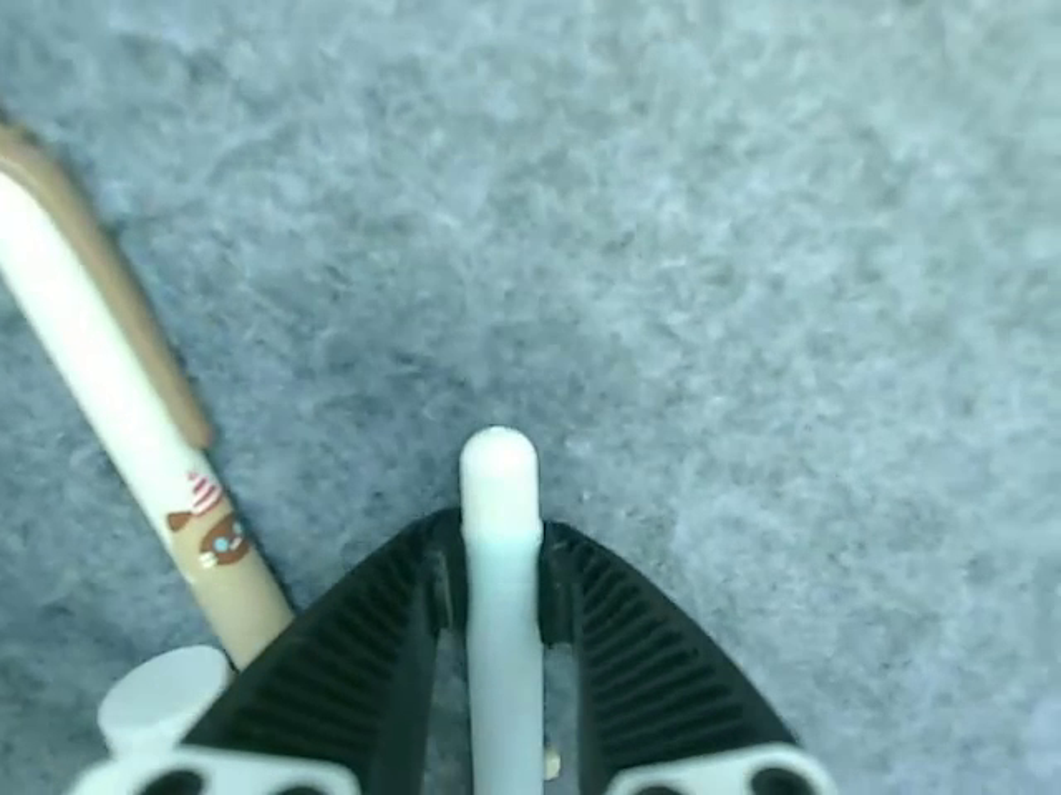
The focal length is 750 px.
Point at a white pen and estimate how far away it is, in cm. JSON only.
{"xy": [498, 496], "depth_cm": 10.7}
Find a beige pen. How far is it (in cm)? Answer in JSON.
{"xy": [125, 363], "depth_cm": 10.0}
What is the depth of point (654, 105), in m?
0.093
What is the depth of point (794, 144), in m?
0.095
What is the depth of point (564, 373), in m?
0.106
